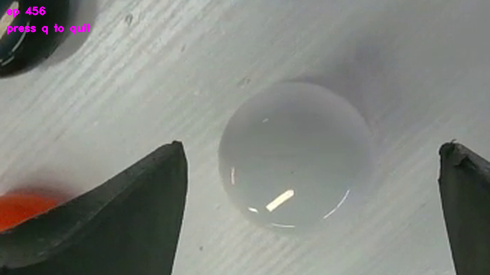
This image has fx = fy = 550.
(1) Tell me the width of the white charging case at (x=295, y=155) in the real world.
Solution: It measures about 5.2 centimetres.
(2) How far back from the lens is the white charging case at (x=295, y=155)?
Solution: It's about 17.8 centimetres away.
